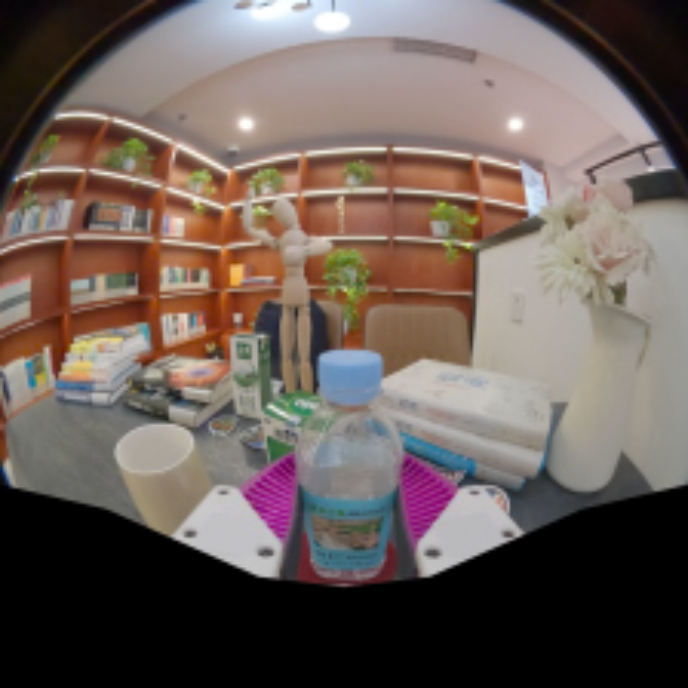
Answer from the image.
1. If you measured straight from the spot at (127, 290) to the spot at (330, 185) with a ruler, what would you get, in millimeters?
1943 millimeters
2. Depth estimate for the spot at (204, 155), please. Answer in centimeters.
170.8 centimeters
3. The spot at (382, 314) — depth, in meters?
0.969 meters
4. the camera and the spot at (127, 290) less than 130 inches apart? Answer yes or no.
Yes
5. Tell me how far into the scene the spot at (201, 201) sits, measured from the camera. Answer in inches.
73.8 inches
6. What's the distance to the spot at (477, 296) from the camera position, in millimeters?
1157 millimeters
